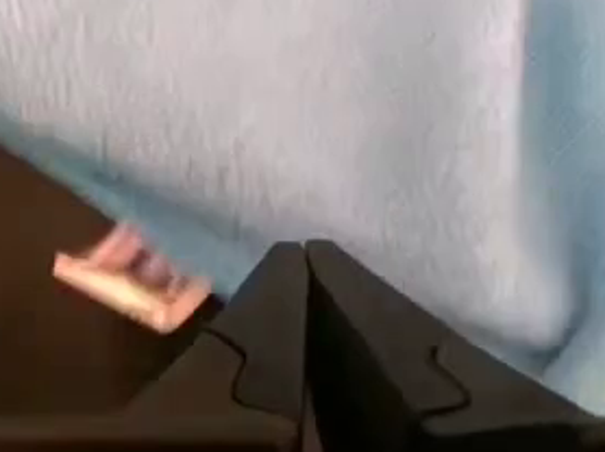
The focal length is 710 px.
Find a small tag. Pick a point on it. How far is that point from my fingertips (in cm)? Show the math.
Where the fingertips would meet: at (300, 269), depth ≈ 10.9 cm
Small tag: at (131, 279), depth ≈ 13.2 cm
Forward = object depth − fingertip depth = 13.2 − 10.9 = 2.3 cm
Right of the fingertips ≈ -2.9 cm
Down from the fingertips ≈ 0.6 cm
Total distance = √(forward² + right² + down²) = √(2.3² + (-2.9)² + 0.6²) = 3.7 cm
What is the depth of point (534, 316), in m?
0.130
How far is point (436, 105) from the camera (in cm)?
13.5
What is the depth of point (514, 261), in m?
0.132
